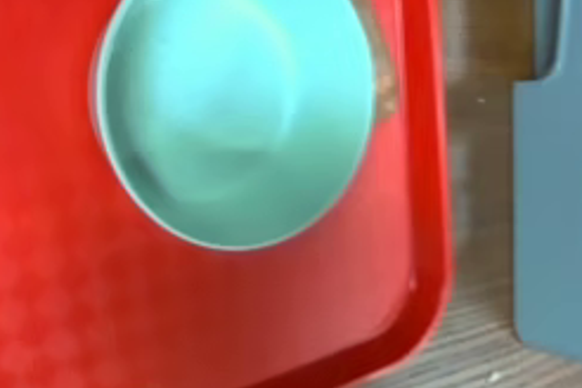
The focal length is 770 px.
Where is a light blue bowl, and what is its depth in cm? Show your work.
Position in the image: (235, 69)
Opposite edges: (95, 93), (372, 93)
Size in the image = 372 - 95 = 277 px
Real size ≈ 11.4 cm
Distance = focal length × real size / size in the image = 770 × 11.4 / 277 = 31.7 cm
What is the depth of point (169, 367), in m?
0.339
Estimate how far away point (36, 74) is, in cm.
29.3
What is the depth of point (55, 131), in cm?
29.9
